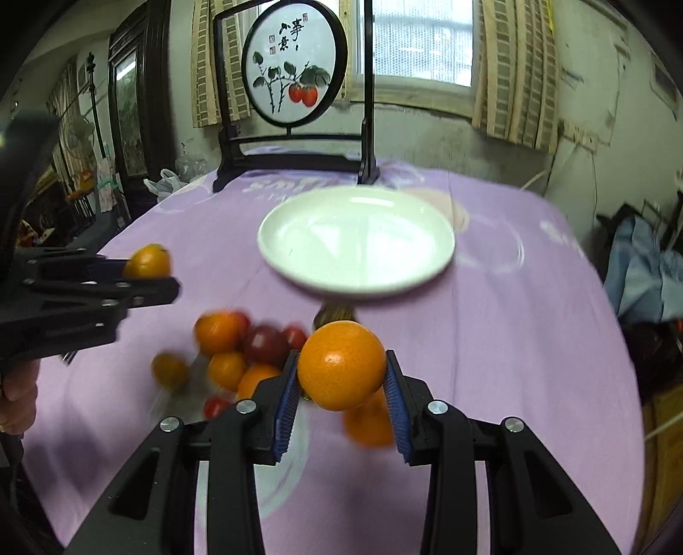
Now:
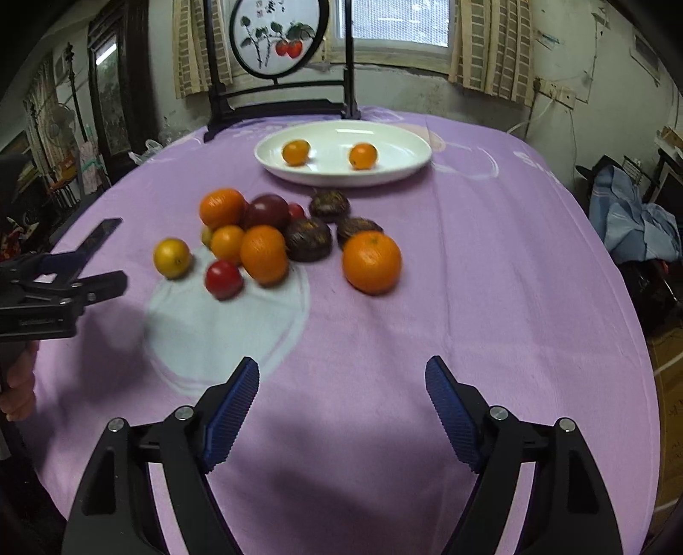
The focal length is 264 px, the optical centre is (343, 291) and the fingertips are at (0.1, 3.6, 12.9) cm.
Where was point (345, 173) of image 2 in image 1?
[356, 284]
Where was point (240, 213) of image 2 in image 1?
[238, 342]
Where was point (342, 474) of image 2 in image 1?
out of view
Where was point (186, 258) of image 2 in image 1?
[183, 375]
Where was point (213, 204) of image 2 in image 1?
[209, 333]
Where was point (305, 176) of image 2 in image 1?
[312, 281]
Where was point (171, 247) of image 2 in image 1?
[167, 364]
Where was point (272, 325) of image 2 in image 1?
[269, 472]
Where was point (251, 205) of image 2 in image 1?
[250, 333]
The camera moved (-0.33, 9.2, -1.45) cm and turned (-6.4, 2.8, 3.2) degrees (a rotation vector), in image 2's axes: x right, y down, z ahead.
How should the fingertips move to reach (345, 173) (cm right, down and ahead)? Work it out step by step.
Same point in image 1: (356, 284)
Lens distortion: too large to triangulate
Depth by eye ≈ 25.6 cm
Right of the camera ≈ 0.2 cm
Down from the camera ≈ -12.2 cm
From the fingertips = (right, down, depth) - fingertips = (0.2, -12.2, 25.6) - (0.1, 3.6, 12.9) = (0.1, -15.8, 12.7) cm
Between the fingers? no
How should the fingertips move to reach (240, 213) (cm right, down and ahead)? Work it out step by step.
Same point in image 1: (238, 342)
Lens distortion: too large to triangulate
Depth by eye ≈ 21.2 cm
Right of the camera ≈ -9.0 cm
Down from the camera ≈ -6.8 cm
From the fingertips = (right, down, depth) - fingertips = (-9.0, -6.8, 21.2) - (0.1, 3.6, 12.9) = (-9.1, -10.4, 8.3) cm
Between the fingers? no
